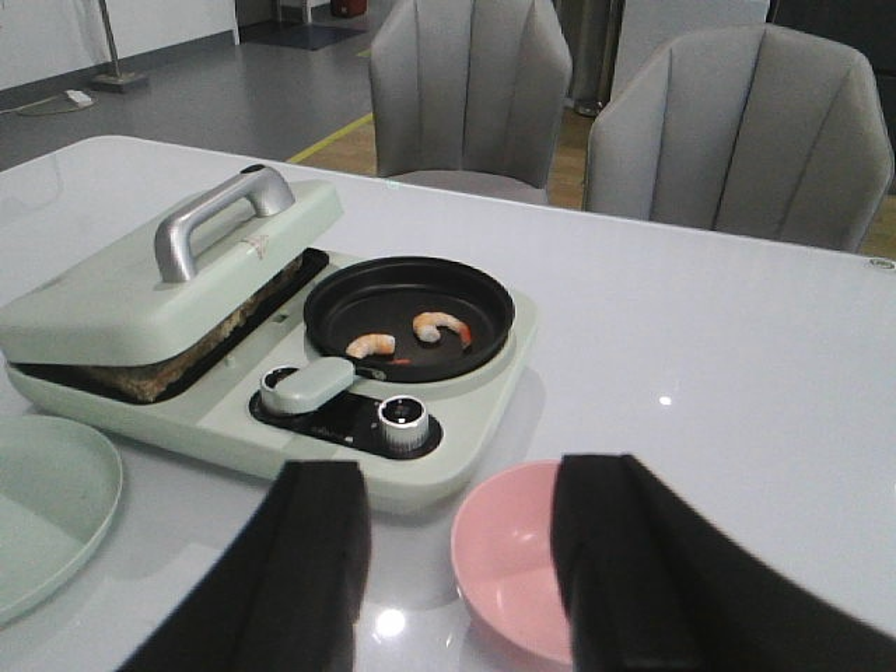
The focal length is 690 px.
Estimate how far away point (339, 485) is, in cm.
10.0
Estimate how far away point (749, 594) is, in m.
0.07
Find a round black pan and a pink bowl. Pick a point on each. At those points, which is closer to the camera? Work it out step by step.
Round black pan: pixel (371, 297), depth ≈ 58.5 cm
Pink bowl: pixel (501, 563), depth ≈ 38.6 cm
Depths: 38.6 < 58.5
Closer to the camera: pink bowl
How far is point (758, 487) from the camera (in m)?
0.49
